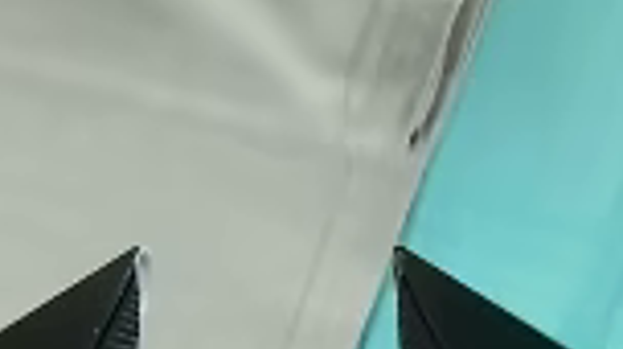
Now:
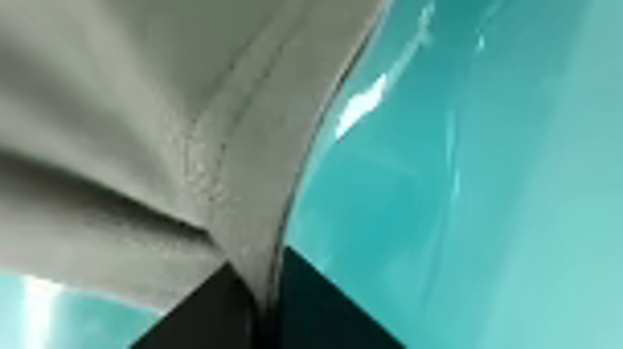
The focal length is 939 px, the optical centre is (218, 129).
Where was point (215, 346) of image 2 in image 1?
on the gripper
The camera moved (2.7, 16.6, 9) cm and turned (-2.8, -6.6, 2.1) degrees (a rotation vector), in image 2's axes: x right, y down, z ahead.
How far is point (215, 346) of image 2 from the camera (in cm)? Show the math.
In image 1: it moves with the camera, so can't triangulate
Depth by eye ≈ 12.5 cm
